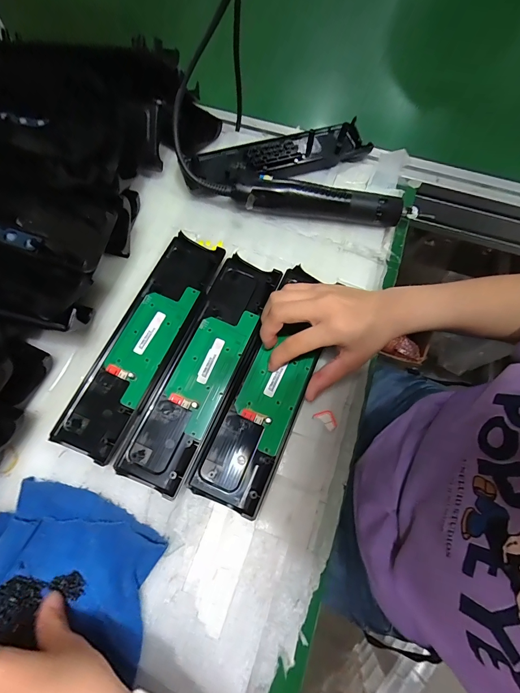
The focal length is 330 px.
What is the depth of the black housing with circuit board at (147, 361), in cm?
33.9
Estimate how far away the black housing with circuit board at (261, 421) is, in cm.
32.2
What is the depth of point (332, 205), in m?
0.377
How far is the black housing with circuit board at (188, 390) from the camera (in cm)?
32.8
